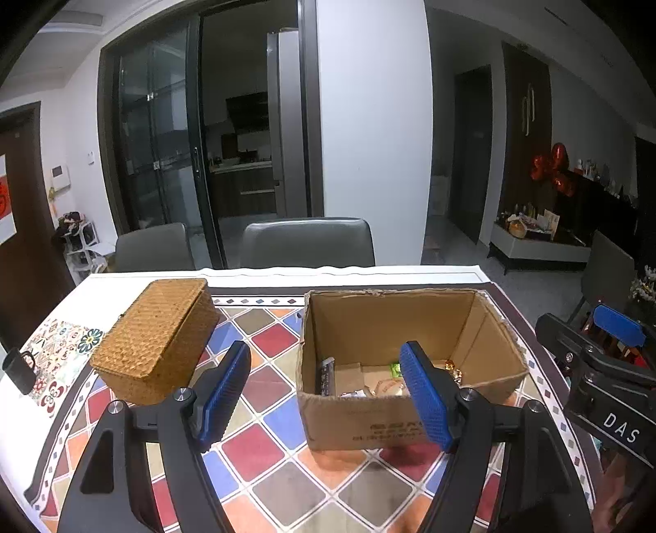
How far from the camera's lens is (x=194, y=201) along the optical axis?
144.5 centimetres

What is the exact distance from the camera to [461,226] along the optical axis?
9.417 feet

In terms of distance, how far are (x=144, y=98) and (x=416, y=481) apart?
6.894 feet

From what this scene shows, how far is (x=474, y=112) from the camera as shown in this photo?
2.09 metres

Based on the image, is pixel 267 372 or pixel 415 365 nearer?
pixel 415 365

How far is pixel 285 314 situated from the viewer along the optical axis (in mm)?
511

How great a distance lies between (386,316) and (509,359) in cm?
16.9

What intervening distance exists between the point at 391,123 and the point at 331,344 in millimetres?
1194

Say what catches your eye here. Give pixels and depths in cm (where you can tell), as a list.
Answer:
- tiled-pattern tablecloth (263,447): 27.0 cm
- black mug (19,369)
- dark wrapped bar (327,375): 34.6 cm
- closed woven rattan box (158,338): 31.5 cm
- open cardboard box (410,414): 20.1 cm

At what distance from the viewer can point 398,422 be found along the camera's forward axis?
21.0 cm

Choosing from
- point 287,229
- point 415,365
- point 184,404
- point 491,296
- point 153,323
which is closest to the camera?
point 184,404

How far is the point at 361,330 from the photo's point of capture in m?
0.34

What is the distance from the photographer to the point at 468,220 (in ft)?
8.77

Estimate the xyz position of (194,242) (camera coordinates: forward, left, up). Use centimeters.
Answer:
(160.9, 92.8, 26.0)

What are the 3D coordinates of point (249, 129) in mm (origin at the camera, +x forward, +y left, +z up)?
(2930, 1039, 2058)

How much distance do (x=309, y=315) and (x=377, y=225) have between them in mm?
1188

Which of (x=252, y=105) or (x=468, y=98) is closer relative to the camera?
(x=468, y=98)

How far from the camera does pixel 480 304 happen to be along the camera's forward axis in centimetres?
28.6
